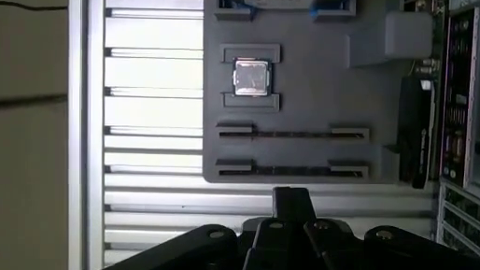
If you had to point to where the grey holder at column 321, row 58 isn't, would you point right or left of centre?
left
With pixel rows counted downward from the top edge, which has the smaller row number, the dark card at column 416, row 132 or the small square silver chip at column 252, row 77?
the small square silver chip
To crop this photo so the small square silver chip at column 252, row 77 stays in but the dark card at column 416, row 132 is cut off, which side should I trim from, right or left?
right
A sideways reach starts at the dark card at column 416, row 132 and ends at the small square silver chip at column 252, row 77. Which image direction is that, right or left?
left
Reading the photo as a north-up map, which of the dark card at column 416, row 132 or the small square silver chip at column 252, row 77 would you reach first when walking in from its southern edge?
the dark card
